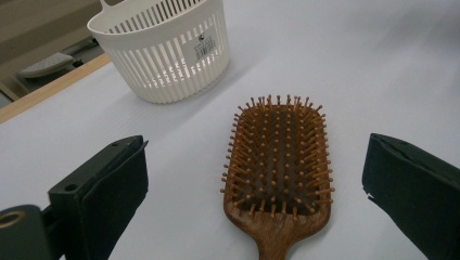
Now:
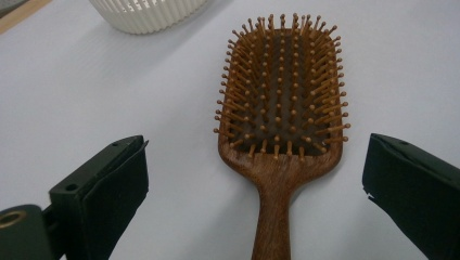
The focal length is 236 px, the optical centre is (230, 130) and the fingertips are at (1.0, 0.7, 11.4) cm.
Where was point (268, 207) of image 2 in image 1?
out of view
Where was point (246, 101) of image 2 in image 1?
[248, 166]
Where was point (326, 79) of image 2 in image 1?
[314, 149]
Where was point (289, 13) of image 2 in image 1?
[284, 94]
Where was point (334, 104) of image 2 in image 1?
[322, 170]
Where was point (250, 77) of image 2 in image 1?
[251, 146]
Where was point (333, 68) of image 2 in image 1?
[320, 140]
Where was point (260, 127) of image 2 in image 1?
[259, 189]
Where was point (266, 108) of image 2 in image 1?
[264, 173]
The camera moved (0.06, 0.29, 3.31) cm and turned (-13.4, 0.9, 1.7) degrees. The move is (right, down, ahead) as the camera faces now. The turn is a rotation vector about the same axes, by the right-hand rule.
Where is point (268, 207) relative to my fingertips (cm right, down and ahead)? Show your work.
Match in image 1: out of view, so can't triangulate
Estimated depth ≈ 13.7 cm
Right of the camera = (x - centre x) * depth / focal length = (268 - 230) * 13.7 / 236 = 2.2 cm
Down from the camera = (y - centre y) * depth / focal length = (207 - 130) * 13.7 / 236 = 4.5 cm
From the fingertips = (right, down, depth) - fingertips = (2.2, 4.5, 13.7) - (1.0, 0.7, 11.4) = (1.2, 3.8, 2.3) cm
Between the fingers? no
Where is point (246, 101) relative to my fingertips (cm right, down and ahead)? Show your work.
Match in image 1: (248, 166)
Lens distortion: small
Corrected for the turn = (248, 166) rotated by (13.4, -0.9, -1.7) degrees = (244, 110)
Disparity in y = 110 - 101 = 9 px, too small to triangulate
Estimated depth ≈ 15.9 cm
Right of the camera = (x - centre x) * depth / focal length = (246 - 230) * 15.9 / 236 = 1.1 cm
Down from the camera = (y - centre y) * depth / focal length = (101 - 130) * 15.9 / 236 = -2.0 cm
From the fingertips = (right, down, depth) - fingertips = (1.1, -2.0, 15.9) - (1.0, 0.7, 11.4) = (0.1, -2.7, 4.5) cm
Between the fingers? no
